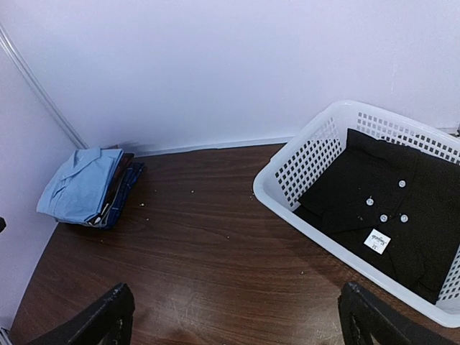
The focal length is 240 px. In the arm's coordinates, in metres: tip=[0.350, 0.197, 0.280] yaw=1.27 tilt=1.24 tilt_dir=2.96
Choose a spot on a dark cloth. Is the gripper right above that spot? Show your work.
Dark cloth: at (368, 172)
Going straight down, the gripper lands at: (301, 344)
Gap right in the image ≈ 0.165 m
Gap up in the image ≈ 0.245 m
Image right, in the arm's axes = (cos(yaw), sin(yaw)) = (cos(1.27), sin(1.27)) = (0.296, 0.955)
Image up, in the arm's axes = (-sin(yaw), cos(yaw)) = (-0.955, 0.296)
Move = gap right · image right + gap up · image up = 0.165 · (0.296, 0.955) + 0.245 · (-0.955, 0.296) = (-0.185, 0.230) m
New position = tip + move = (0.350, 0.197) + (-0.185, 0.230) = (0.165, 0.427) m
Distance to move = √((-0.185)² + 0.230²) = 0.295 m
Lined up (within 0.02 m)? 0.295 ≥ 0.02, so no
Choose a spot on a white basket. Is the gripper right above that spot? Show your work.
White basket: at (299, 163)
Going straight down, the gripper lands at: (301, 344)
Gap right in the image ≈ 0.047 m
Gap up in the image ≈ 0.262 m
Image right, in the arm's axes = (cos(yaw), sin(yaw)) = (cos(1.27), sin(1.27)) = (0.296, 0.955)
Image up, in the arm's axes = (-sin(yaw), cos(yaw)) = (-0.955, 0.296)
Move = gap right · image right + gap up · image up = 0.047 · (0.296, 0.955) + 0.262 · (-0.955, 0.296) = (-0.236, 0.122) m
New position = tip + move = (0.350, 0.197) + (-0.236, 0.122) = (0.114, 0.319) m
Distance to move = √((-0.236)² + 0.122²) = 0.266 m
Lined up (within 0.02 m)? 0.266 ≥ 0.02, so no
